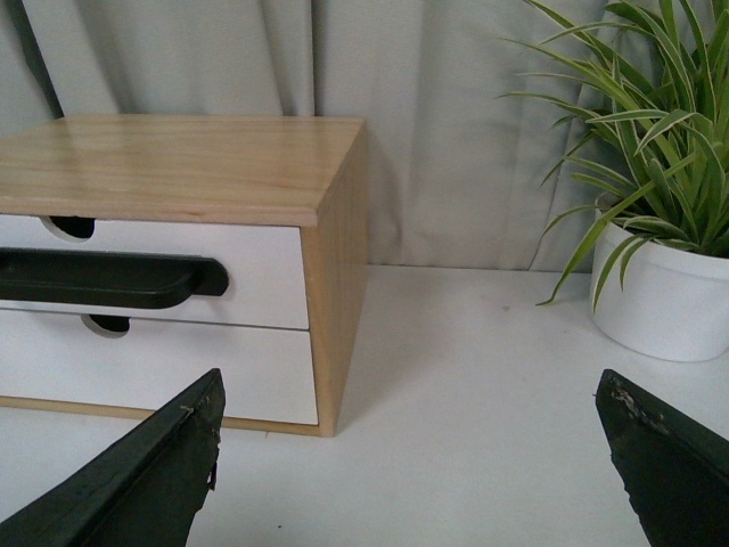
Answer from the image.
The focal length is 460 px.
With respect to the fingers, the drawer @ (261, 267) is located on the left.
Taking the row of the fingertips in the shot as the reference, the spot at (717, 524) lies below it.
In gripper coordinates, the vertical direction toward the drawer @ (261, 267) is down.
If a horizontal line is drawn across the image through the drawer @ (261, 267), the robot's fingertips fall below it.
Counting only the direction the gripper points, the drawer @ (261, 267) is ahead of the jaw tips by 19 cm.
